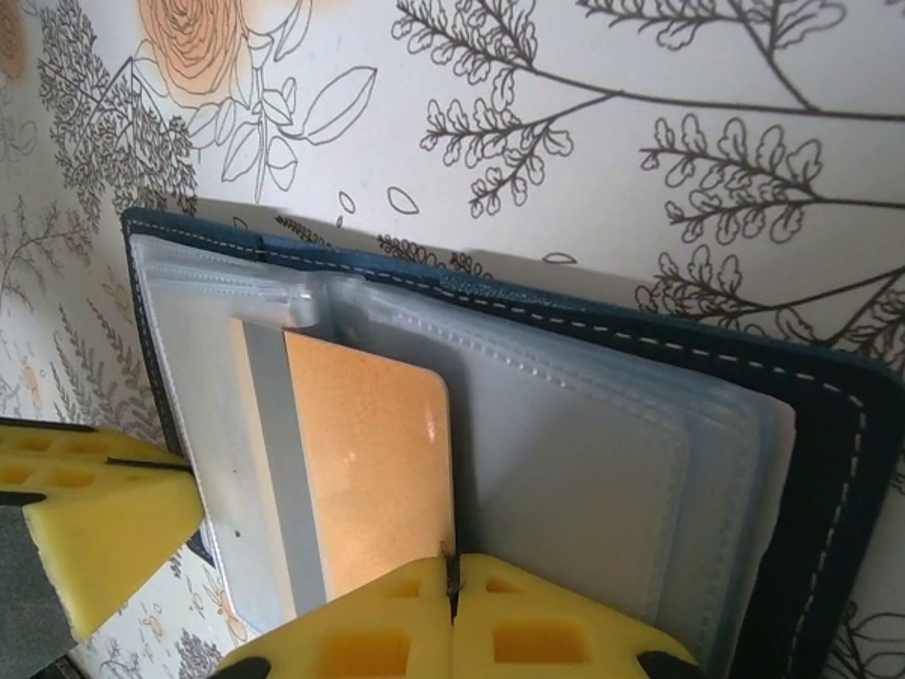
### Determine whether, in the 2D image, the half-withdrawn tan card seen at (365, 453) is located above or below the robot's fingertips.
The half-withdrawn tan card seen at (365, 453) appears above the robot's fingertips in the 2D image.

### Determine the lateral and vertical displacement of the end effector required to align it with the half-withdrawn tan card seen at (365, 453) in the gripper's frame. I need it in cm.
The offset is 1.4 cm to the left and 1.6 cm up.

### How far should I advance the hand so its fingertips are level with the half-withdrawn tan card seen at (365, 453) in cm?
Approx. 1.4 cm.

